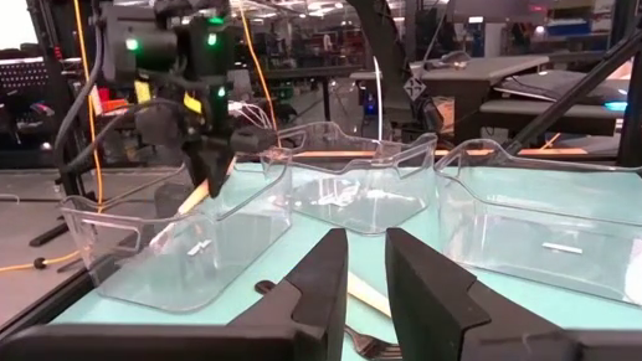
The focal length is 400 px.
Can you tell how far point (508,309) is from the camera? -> 6.3cm
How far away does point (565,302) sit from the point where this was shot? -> 37.7cm
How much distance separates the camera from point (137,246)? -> 38.3cm
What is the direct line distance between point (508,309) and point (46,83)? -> 251.5cm
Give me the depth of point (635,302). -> 36.3cm
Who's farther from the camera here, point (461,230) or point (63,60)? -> Point (63,60)
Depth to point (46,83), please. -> 205.8cm
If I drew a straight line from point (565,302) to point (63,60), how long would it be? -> 238.3cm
